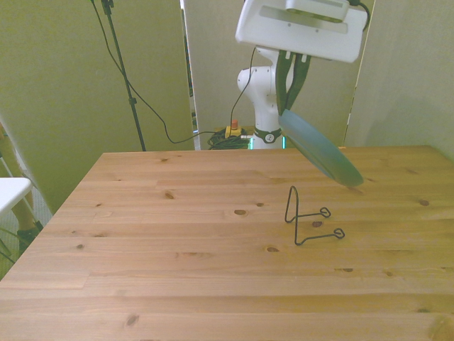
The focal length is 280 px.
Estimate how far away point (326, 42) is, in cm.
42.5
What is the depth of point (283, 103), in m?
0.453
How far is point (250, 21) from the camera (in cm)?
41.1
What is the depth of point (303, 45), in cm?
42.4
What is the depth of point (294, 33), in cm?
41.9
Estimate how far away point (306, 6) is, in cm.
41.0
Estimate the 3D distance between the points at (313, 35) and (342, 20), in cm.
4.8
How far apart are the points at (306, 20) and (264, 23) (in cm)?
6.5
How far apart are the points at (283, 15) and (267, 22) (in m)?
0.027
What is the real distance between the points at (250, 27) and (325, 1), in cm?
11.9
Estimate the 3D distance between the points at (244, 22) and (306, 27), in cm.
9.4
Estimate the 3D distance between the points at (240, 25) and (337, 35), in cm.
14.9
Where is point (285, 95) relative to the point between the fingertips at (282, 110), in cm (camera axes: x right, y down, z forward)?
0.1, -2.0, -1.7
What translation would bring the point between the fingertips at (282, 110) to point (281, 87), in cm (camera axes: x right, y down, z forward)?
-0.7, -3.3, -2.1
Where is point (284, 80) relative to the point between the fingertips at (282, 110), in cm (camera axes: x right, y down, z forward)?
-0.2, -4.3, -2.4
